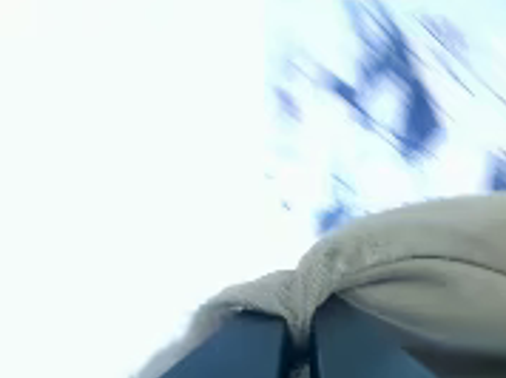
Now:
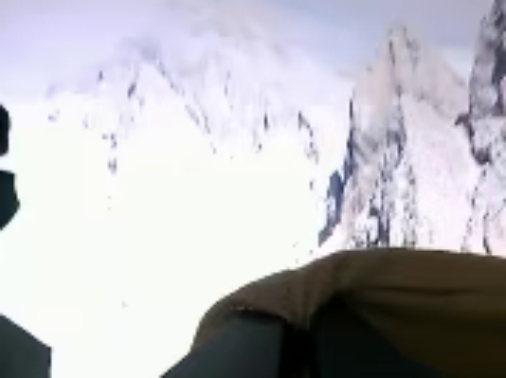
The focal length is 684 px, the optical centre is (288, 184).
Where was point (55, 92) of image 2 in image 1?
out of view
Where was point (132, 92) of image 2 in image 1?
out of view
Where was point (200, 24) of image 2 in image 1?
out of view
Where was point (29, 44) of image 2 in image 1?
out of view
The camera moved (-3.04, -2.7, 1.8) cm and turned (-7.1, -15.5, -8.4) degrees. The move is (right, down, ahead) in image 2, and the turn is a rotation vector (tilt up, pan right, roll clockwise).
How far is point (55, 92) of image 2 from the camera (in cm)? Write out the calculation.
Match in image 1: out of view, so can't triangulate
Estimated depth ≈ 64.4 cm
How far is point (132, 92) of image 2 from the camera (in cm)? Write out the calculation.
Match in image 1: out of view, so can't triangulate
Estimated depth ≈ 64.9 cm
